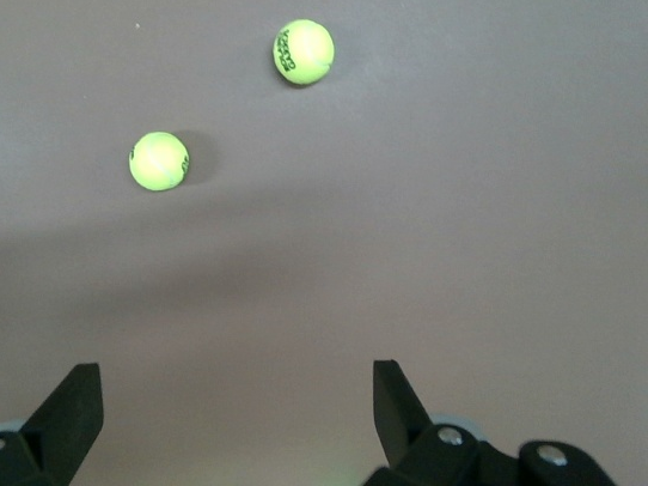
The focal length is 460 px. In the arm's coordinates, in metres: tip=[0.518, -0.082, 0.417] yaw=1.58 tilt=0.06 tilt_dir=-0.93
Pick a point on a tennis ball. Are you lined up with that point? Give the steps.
Tennis ball: pixel (304, 48)
Going straight down, the gripper lands at: (272, 197)
Gap right in the image: about 0.038 m
Gap up in the image: about 0.170 m
Image right, in the arm's axes = (cos(yaw), sin(yaw)) = (cos(1.58), sin(1.58)) = (-0.009, 1.000)
Image up, in the arm's axes = (-sin(yaw), cos(yaw)) = (-1.000, -0.009)
Move = gap right * image right + gap up * image up = 0.038 * (-0.009, 1.000) + 0.170 * (-1.000, -0.009) = (-0.170, 0.036) m
Target = tip + move = (0.518, -0.082) + (-0.170, 0.036) = (0.348, -0.046) m
Distance to move = sqrt((-0.170)^2 + 0.036^2) = 0.174 m
Lined up (within 0.02 m)? 0.174 >= 0.02, so no
